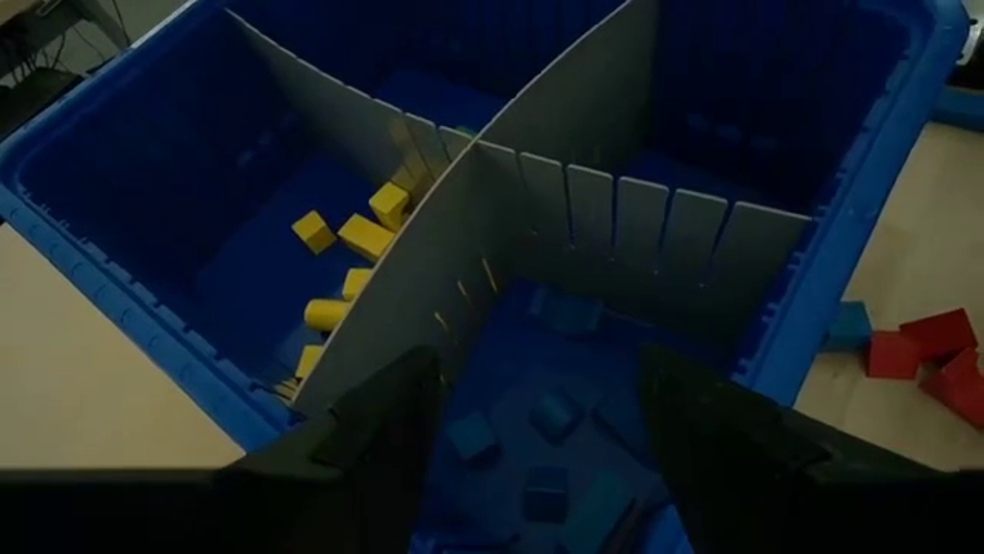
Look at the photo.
If you convert top-origin pixel y to y-up coordinates using y' = height - y, which has the smaller y', the blue block at (545, 494) or the red block at (941, 333)? the blue block
Nudging the red block at (941, 333) so it sits nearer the image's vertical centre line means moving it which way, left or right? left
If the image centre were the origin and the x-axis pointed left, would the red block at (941, 333)'s x value be positive or negative? negative
